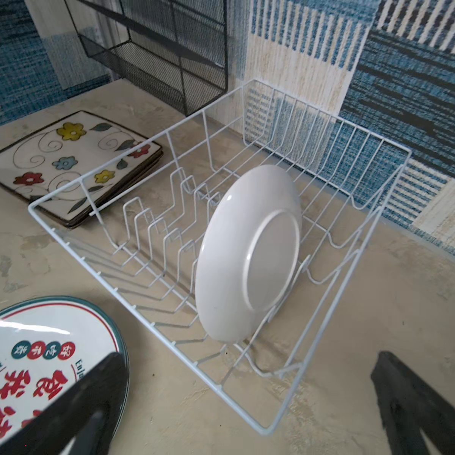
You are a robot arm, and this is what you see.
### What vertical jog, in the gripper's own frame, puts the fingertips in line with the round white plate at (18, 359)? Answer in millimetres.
down 169

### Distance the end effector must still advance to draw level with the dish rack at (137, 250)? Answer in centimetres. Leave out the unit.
27.9

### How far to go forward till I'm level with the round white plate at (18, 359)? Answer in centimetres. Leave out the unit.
13.4

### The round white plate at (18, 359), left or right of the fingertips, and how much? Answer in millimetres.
left 260

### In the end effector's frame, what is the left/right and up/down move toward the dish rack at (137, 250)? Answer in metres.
left 0.172; down 0.125

